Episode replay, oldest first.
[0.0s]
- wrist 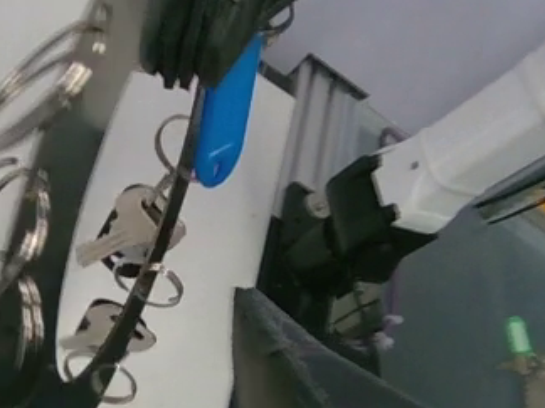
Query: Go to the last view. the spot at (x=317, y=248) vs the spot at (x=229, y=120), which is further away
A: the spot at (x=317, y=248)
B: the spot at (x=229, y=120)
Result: A
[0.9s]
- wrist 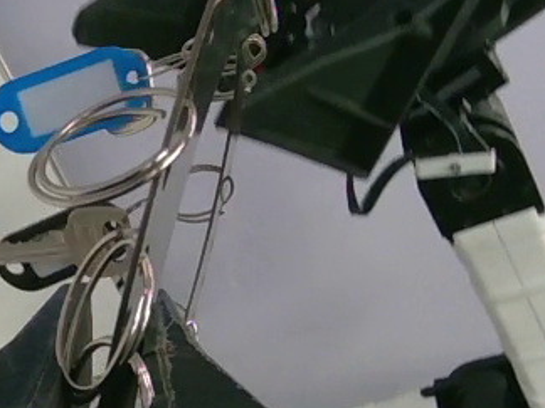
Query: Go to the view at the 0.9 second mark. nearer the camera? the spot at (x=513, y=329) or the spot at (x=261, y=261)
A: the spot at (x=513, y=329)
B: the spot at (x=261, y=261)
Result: A
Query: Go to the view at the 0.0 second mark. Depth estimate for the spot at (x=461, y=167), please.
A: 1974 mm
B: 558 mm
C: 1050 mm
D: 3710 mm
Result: B
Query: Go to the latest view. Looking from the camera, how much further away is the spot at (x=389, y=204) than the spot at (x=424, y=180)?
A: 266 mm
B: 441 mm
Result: B
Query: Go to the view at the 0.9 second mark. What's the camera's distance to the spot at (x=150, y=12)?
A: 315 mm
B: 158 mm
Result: A
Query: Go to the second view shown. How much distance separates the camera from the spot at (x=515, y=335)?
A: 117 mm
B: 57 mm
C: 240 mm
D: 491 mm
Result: D
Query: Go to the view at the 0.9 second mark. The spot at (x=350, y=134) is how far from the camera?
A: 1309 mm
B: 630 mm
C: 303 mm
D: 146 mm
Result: C
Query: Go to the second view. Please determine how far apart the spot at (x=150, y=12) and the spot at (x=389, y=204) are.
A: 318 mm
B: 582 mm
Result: B
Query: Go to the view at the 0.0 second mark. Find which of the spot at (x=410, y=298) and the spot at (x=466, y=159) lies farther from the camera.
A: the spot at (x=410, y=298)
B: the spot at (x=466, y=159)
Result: A
